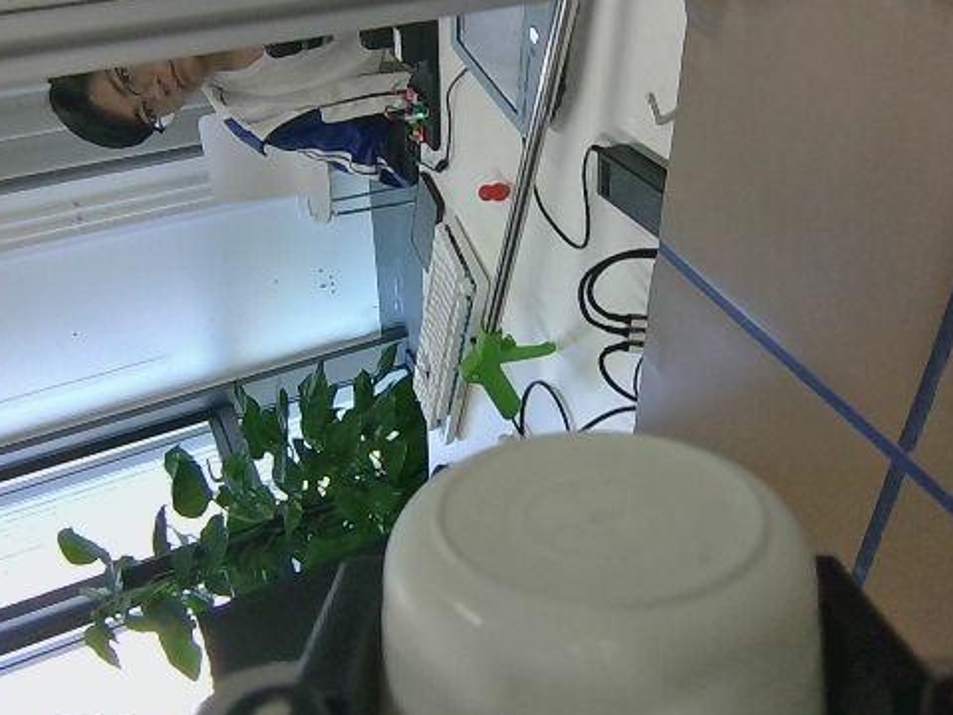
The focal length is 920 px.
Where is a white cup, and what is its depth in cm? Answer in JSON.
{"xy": [588, 588], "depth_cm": 10.7}
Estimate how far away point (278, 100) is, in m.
1.529
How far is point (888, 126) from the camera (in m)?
0.469
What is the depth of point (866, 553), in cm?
56.6
